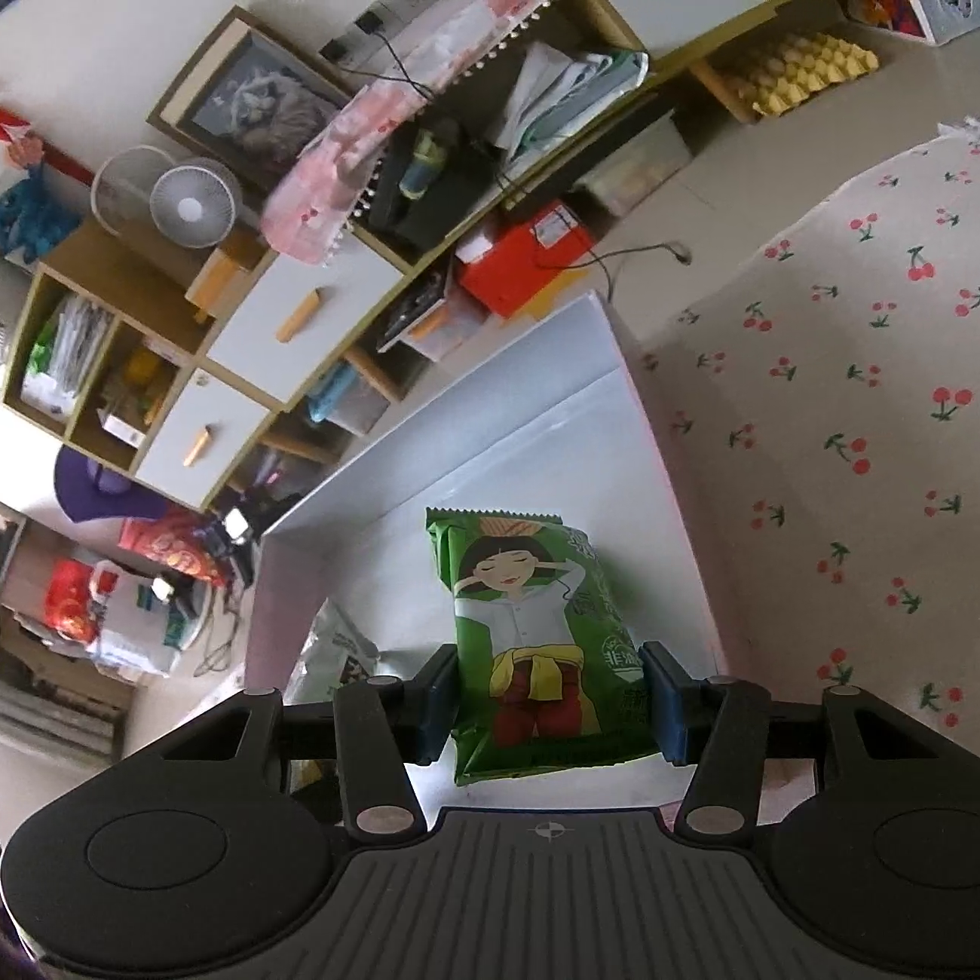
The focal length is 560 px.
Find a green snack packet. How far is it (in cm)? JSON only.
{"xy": [543, 641], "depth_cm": 13.0}
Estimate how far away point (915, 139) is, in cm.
55.8
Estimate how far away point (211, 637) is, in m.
1.326
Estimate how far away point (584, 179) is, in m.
0.819
